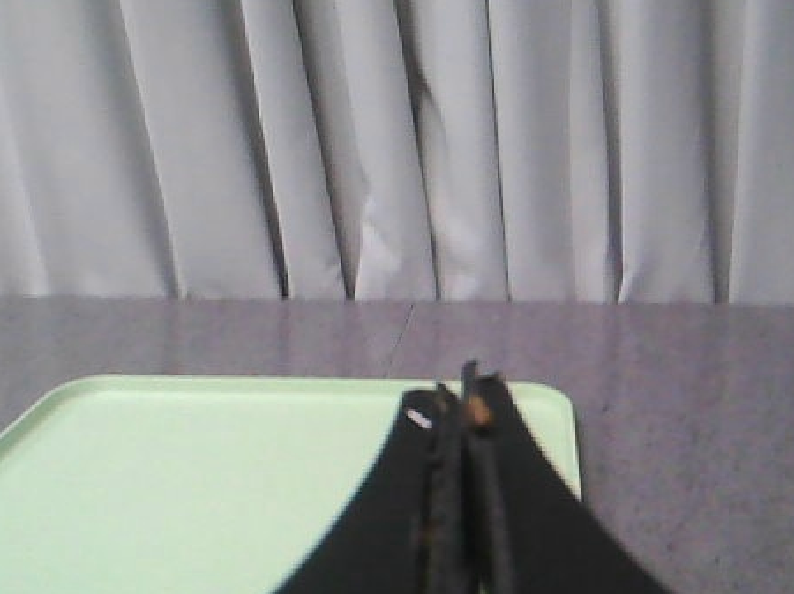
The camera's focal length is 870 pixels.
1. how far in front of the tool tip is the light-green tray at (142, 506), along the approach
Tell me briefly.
313 mm along the approach axis.
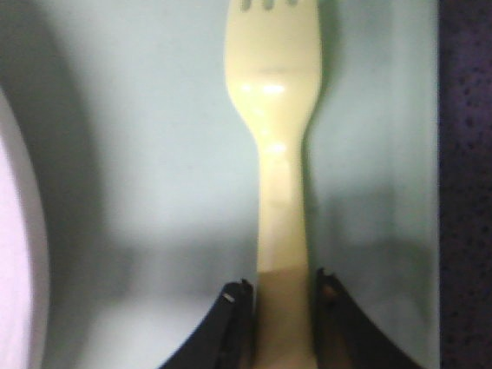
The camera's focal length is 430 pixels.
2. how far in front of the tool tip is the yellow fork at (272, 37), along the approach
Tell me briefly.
22 mm along the approach axis.
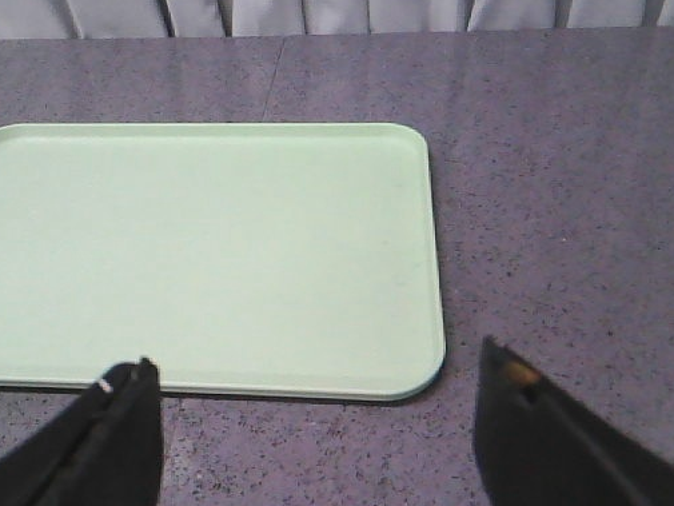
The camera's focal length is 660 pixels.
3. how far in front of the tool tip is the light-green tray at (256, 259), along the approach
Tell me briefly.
301 mm along the approach axis.
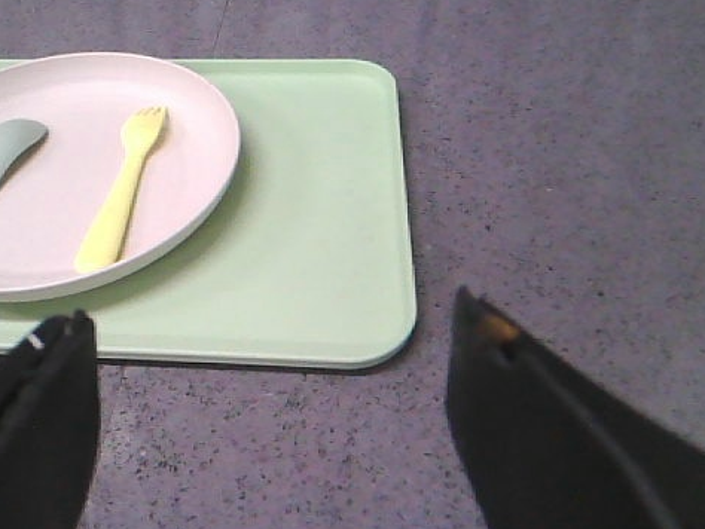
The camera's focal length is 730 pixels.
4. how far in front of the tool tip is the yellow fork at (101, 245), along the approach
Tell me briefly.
274 mm along the approach axis.
